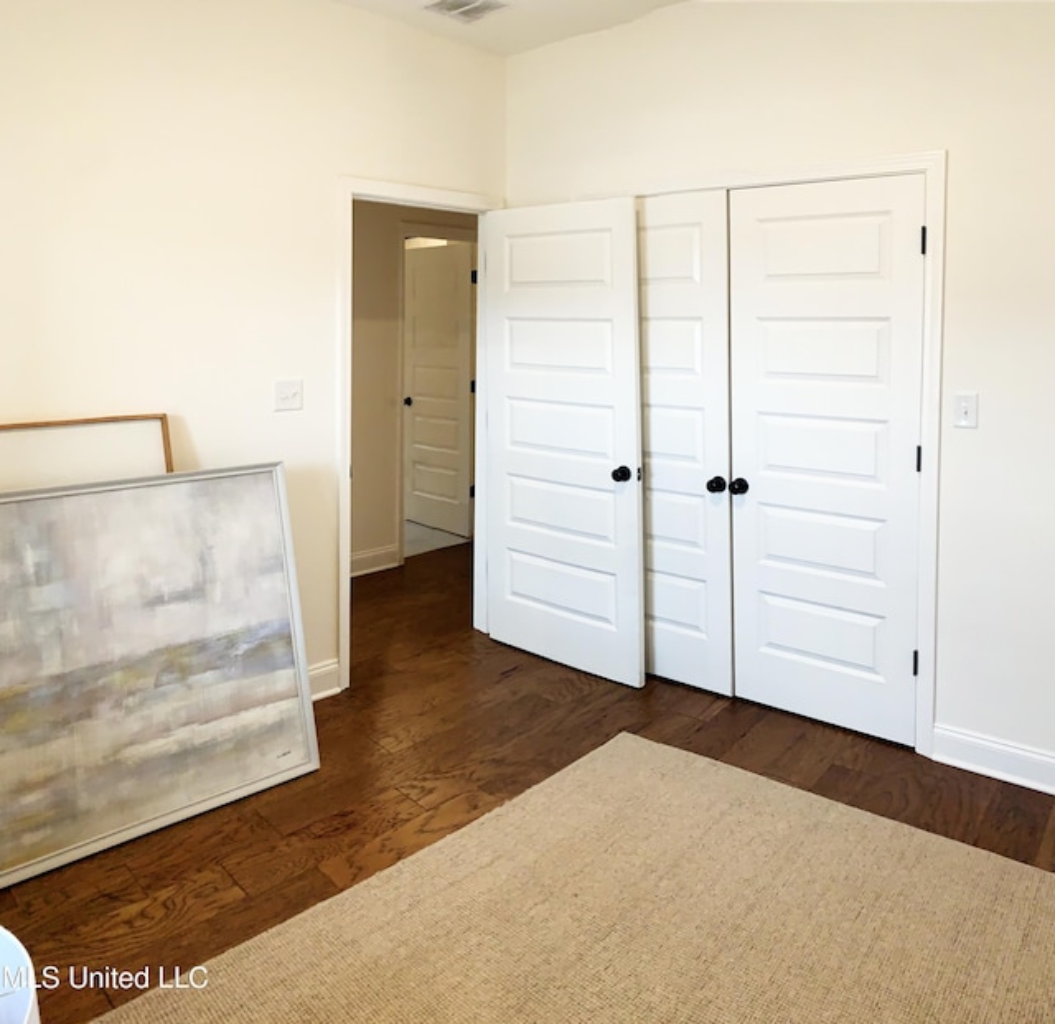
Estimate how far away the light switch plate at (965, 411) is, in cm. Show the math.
Endpoints: (965, 393), (965, 429)
Actual span ~ 12.3 cm
Span in pixels = 429 - 393 = 36 px
Focal length ~ 880 px
Depth = focal length * actual span / span in pixels = 880 * 12.3 / 36 = 300.7 cm
